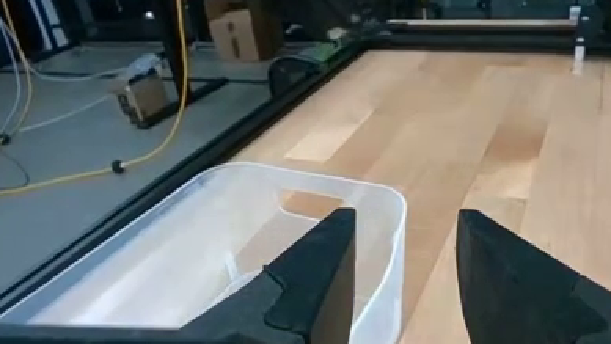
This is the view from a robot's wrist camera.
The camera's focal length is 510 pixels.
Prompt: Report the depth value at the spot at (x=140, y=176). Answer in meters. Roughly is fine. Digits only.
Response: 2.5

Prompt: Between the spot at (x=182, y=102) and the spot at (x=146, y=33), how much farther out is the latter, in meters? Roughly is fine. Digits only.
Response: 1.2

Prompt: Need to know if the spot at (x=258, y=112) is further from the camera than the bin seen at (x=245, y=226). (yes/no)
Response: Yes.

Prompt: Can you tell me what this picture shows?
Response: A black two-jawed gripper is open above a wooden tabletop beside a translucent white plastic container, with cables and cardboard boxes on the grey floor behind.

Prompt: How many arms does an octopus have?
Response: An octopus has eight arms.

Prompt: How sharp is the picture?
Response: It is a bit soft and blurry, especially in the background.

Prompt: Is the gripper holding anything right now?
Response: No, nothing between its jaws

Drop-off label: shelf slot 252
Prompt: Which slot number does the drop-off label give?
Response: Slot 252

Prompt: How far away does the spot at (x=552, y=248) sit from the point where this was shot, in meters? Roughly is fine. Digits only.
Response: 0.3

